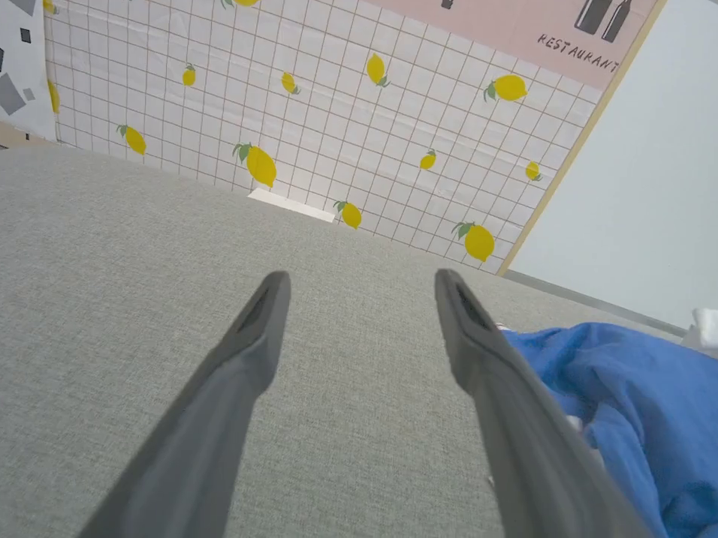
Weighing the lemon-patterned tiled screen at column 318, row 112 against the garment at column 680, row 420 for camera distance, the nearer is the garment.
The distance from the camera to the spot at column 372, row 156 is 33.6 inches.
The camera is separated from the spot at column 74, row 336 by 7.8 inches.
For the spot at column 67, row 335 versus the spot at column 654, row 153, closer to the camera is the spot at column 67, row 335.
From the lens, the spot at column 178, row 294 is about 9.7 inches away.
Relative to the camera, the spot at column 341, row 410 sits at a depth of 8.5 inches.
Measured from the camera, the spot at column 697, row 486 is 7.5 inches away.
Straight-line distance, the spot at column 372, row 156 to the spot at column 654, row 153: 29.7 inches.
